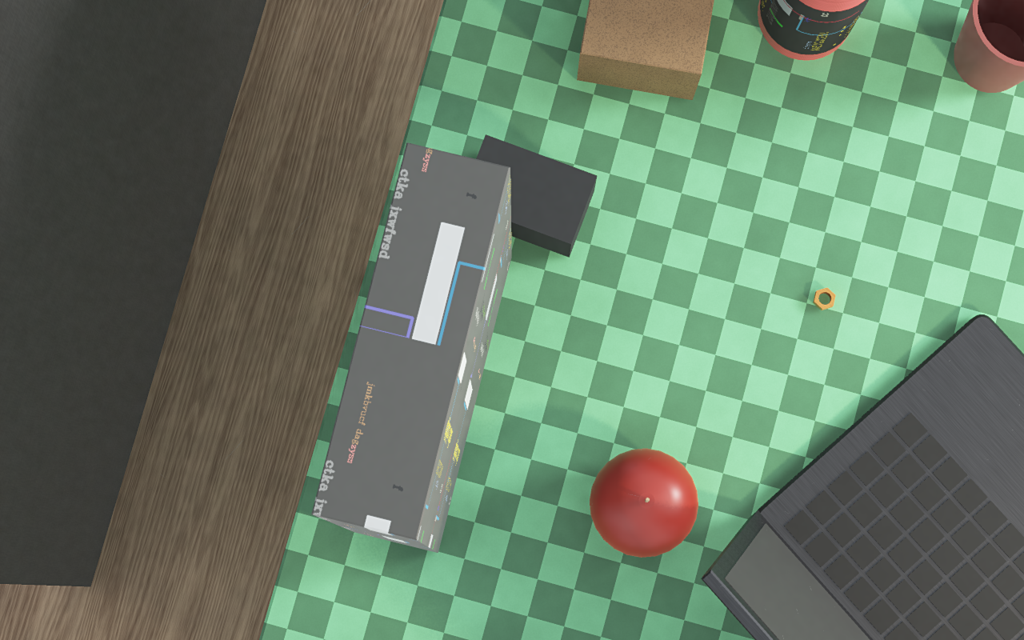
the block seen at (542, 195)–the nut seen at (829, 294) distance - 0.20 m.
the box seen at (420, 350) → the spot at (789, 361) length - 0.38 m.
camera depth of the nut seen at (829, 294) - 1.41 m.
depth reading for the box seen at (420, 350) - 1.11 m.
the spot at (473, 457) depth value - 1.40 m.
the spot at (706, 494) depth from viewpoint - 1.40 m.
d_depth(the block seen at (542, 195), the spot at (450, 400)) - 0.26 m.
